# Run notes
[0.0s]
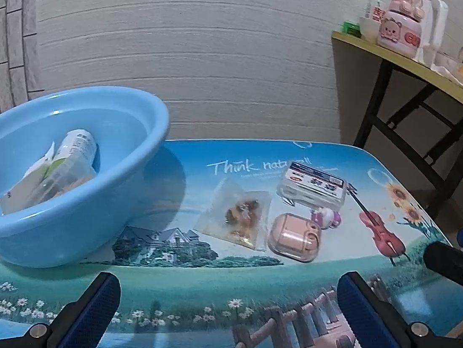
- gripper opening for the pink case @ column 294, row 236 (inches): 1.8
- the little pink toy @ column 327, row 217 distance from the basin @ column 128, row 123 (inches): 9.5
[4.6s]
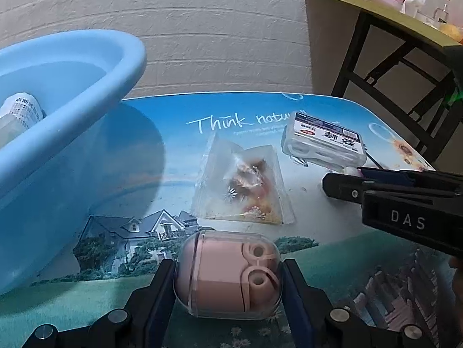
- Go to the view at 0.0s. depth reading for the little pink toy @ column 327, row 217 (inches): 10.0
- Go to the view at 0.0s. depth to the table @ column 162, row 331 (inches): 6.6
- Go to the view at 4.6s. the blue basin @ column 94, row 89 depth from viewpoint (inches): 3.0
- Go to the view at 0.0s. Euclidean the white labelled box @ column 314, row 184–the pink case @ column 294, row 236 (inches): 3.6
